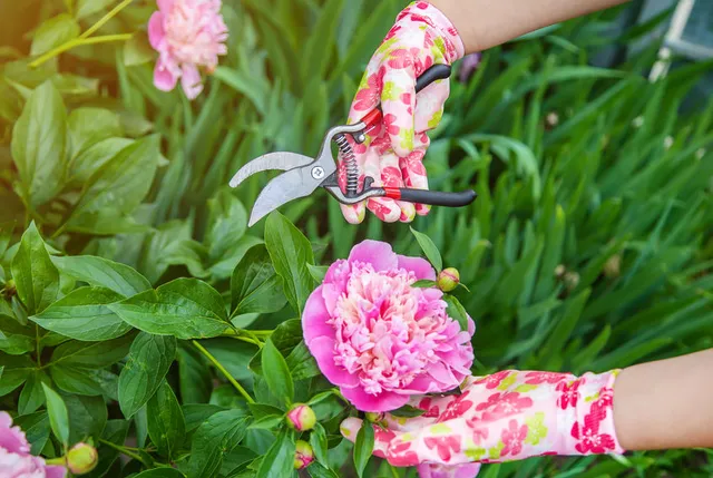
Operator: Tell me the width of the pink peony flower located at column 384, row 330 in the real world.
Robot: 4.7 inches wide.
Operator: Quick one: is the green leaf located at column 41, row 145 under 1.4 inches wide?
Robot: no
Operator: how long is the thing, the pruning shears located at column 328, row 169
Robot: My estimate is 8.0 inches.
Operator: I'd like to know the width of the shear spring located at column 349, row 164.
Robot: 0.4 inches, roughly.
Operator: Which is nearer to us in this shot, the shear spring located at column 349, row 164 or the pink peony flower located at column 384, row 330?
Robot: That would be the pink peony flower.
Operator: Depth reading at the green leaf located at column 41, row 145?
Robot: 35.8 inches or so.
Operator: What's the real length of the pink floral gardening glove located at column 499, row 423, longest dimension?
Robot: Roughly 8.4 inches at its longest.
